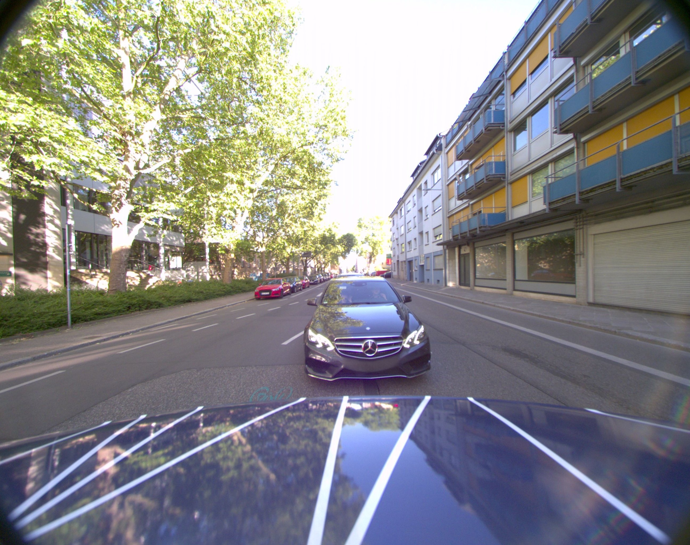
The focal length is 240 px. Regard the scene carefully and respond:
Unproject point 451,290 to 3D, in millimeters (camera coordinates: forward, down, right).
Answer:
(18417, 1174, 7995)

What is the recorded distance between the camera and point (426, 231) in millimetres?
26941

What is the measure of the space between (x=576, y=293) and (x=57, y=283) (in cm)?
2585

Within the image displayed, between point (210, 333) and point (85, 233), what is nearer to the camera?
point (210, 333)

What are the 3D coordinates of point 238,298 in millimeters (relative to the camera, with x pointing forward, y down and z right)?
(17084, 1673, -7586)

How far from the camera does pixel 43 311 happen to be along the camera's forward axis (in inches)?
291

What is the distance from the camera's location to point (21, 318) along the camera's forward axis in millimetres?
6748

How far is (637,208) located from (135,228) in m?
18.5

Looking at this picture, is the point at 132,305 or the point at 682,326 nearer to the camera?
the point at 682,326

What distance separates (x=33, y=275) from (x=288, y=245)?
903 inches

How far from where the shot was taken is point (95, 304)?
869 centimetres

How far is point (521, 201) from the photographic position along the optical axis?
12108 mm

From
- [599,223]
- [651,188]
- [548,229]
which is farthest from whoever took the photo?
[548,229]

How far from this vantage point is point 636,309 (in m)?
7.43

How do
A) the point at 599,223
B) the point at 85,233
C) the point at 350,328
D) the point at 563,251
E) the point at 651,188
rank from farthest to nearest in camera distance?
the point at 85,233 → the point at 563,251 → the point at 599,223 → the point at 651,188 → the point at 350,328

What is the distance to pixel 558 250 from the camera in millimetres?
16702

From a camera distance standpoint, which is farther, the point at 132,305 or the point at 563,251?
the point at 563,251

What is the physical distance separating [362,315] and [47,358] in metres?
7.22

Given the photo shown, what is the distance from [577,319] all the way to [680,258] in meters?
2.70

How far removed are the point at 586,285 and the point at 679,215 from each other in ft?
10.2

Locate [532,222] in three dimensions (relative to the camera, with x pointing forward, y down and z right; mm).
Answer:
(10387, -2273, 7975)

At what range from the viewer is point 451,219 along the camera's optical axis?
66.6 ft

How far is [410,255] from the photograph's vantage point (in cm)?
3423
